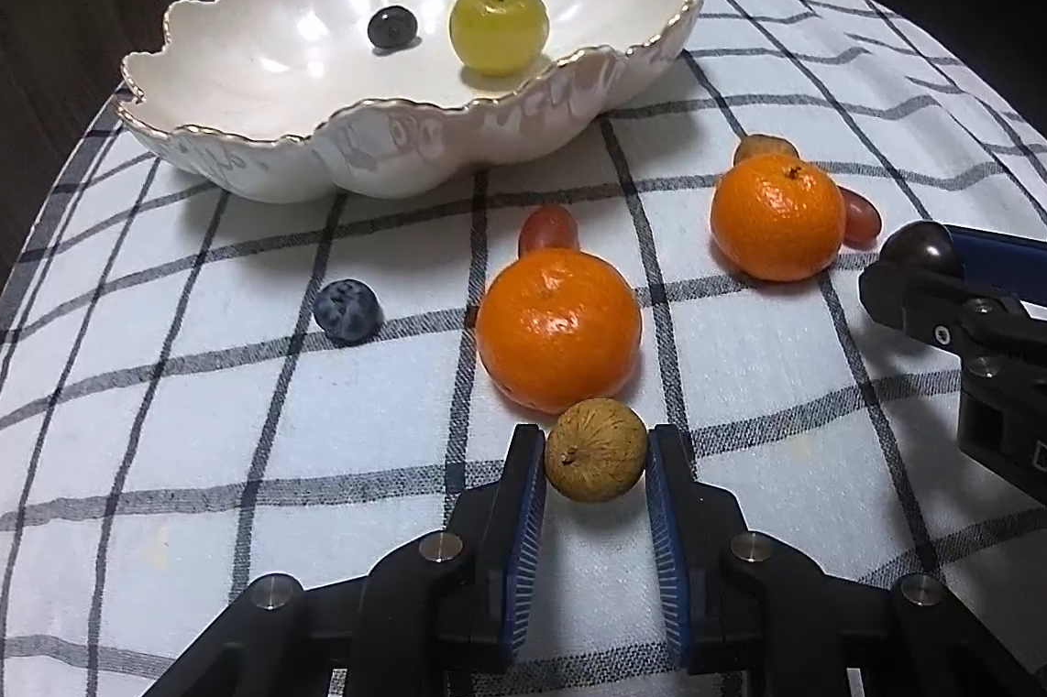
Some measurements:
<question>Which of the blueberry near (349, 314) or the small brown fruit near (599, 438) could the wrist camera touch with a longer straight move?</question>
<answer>the blueberry</answer>
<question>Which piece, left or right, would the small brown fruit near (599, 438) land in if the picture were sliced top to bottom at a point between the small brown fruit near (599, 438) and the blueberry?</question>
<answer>right</answer>
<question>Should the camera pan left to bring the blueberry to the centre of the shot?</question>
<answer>yes</answer>
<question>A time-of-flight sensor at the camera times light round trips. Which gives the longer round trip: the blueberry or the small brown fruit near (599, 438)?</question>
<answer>the blueberry</answer>
